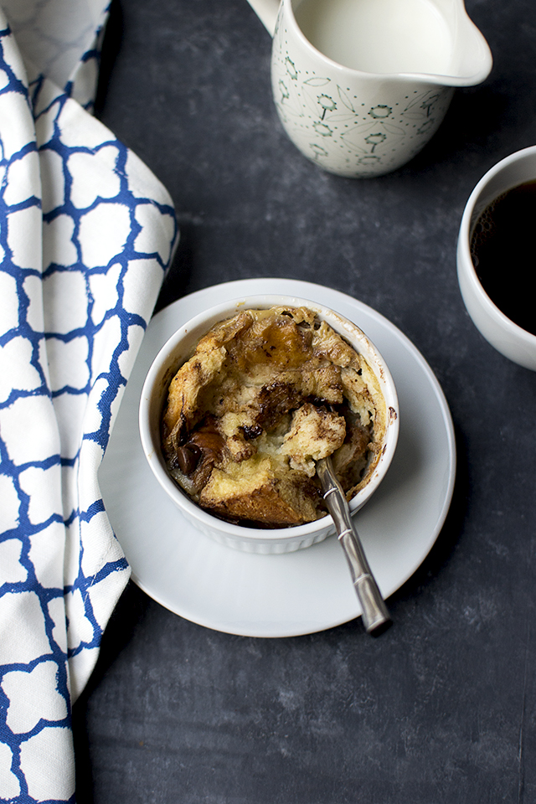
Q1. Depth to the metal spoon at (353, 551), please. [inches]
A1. Close to 13.6 in.

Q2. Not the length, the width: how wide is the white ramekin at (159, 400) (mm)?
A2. Something like 102 mm.

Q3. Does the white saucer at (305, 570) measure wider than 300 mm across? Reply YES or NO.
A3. NO

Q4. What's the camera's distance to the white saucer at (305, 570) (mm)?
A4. 402 mm from the camera.

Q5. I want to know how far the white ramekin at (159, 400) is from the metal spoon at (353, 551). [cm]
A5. Around 10.4 cm, point to point.

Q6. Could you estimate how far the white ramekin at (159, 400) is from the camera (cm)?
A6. Depth: 38.8 cm.

